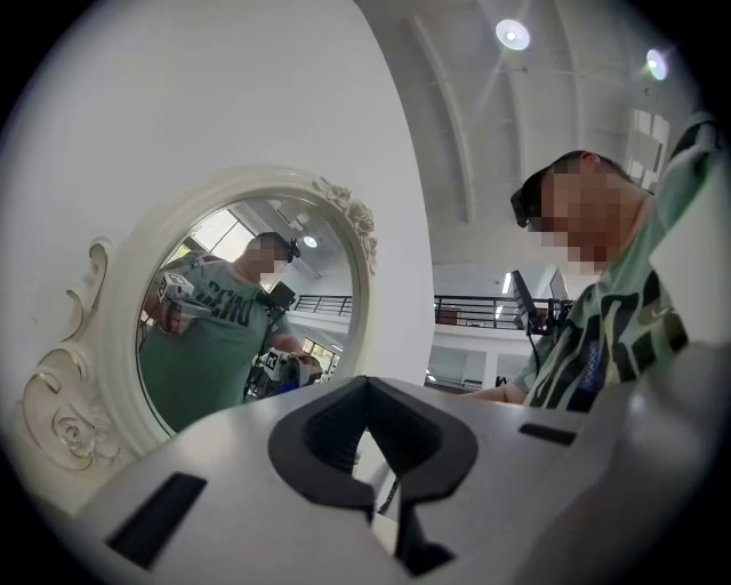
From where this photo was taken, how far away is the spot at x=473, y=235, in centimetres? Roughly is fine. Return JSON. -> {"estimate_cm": 466}
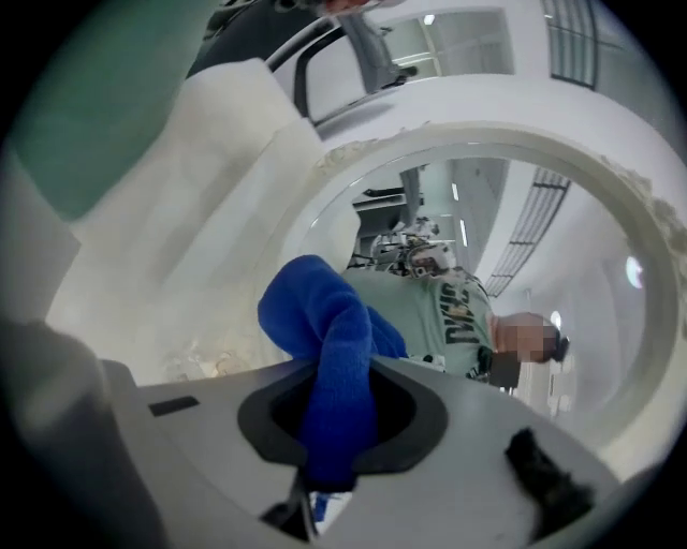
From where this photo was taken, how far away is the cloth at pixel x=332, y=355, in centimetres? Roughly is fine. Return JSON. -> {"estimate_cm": 8}
